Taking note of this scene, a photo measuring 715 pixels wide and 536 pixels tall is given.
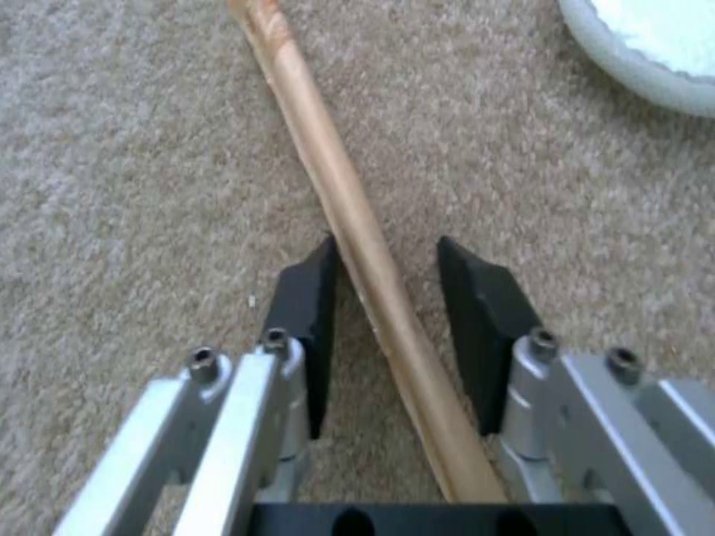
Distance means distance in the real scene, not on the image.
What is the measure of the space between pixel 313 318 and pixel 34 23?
0.680 ft

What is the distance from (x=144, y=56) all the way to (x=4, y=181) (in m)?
0.07

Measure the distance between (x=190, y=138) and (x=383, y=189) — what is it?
0.279 feet

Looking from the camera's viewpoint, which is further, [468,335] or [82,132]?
[82,132]

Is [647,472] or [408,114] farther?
[408,114]

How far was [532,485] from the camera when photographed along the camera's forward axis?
78 mm

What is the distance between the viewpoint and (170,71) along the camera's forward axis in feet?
0.54

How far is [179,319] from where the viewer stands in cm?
13.0

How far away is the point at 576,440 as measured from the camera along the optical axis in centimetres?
6.4

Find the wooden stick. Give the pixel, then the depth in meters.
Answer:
(350, 224), 0.120 meters

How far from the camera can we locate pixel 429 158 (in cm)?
13.9

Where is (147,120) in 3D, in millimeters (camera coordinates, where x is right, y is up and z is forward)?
(-93, 49, 157)

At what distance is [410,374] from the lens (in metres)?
0.11

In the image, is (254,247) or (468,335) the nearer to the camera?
(468,335)

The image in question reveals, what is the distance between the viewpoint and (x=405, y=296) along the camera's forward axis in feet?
0.37

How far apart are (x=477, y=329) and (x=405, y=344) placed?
24 mm

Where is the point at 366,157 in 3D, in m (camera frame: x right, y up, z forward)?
(0.004, 0.033, 0.142)

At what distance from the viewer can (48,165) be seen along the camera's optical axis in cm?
15.4
